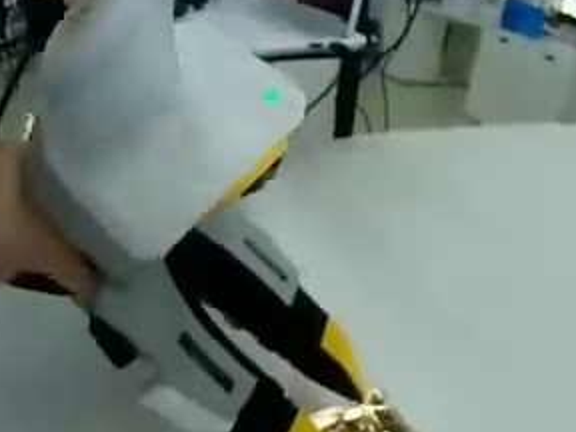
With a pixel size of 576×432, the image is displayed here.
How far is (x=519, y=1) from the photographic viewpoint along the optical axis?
89.77 inches

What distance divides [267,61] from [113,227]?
1.247ft

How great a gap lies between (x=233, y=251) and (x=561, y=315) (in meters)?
0.267

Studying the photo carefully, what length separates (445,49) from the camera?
3130 mm

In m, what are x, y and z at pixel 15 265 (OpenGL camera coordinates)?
(-0.098, -0.013, -0.128)

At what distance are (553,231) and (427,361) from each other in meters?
0.247

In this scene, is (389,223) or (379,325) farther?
(389,223)

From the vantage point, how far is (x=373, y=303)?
296mm

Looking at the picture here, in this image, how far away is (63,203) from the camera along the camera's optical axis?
0.112 metres

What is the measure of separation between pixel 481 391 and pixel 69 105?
0.257 metres

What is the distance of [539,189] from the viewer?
46.2 centimetres

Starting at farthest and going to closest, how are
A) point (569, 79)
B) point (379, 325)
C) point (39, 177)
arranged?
point (569, 79) → point (379, 325) → point (39, 177)

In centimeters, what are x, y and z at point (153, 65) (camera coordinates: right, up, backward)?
(-3.3, 3.6, -9.3)

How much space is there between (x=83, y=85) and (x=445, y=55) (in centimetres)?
356.6

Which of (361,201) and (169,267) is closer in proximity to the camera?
(169,267)

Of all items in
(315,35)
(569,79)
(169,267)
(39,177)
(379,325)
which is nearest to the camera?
(39,177)

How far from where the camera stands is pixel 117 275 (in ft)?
0.412

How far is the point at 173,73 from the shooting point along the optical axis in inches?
3.87

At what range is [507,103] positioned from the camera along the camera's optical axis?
2.363 m

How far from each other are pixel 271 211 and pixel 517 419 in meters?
0.275

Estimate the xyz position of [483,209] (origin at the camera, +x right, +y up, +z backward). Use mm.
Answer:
(203, 11, -413)

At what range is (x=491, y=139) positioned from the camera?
0.597m

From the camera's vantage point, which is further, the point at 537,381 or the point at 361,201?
the point at 361,201
